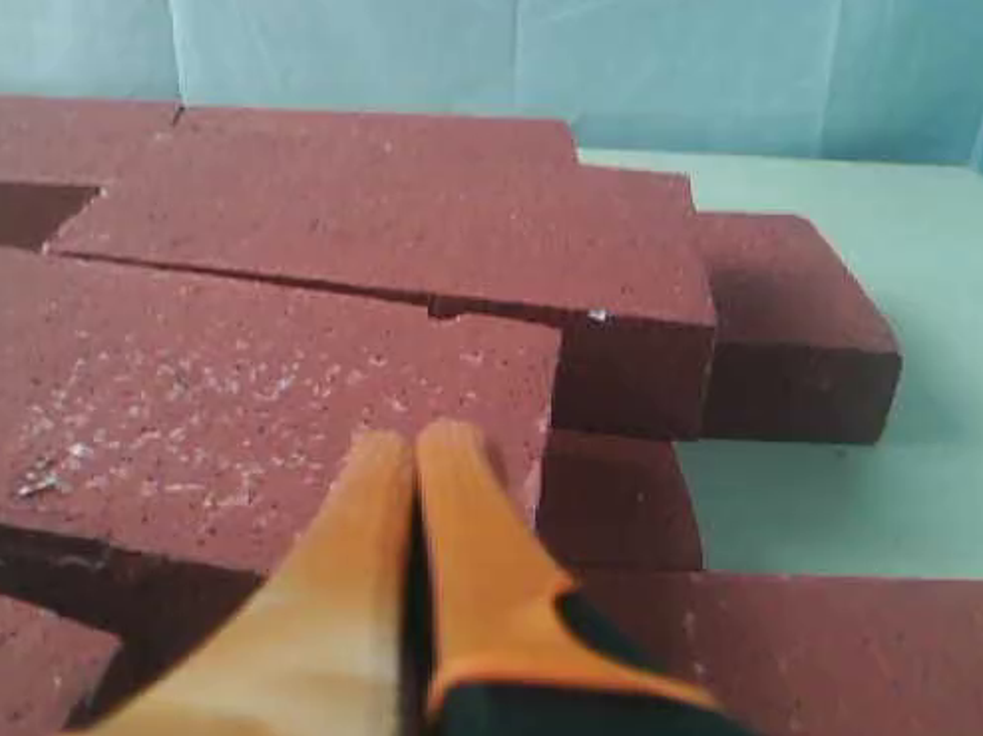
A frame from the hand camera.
- How far should the end effector advance along its axis to be level with the speckled brick seen at (172, 390)?
- ~150 mm.
- Left or right: which way must the jaws travel to line up with the speckled brick seen at (172, 390)?
- Left.
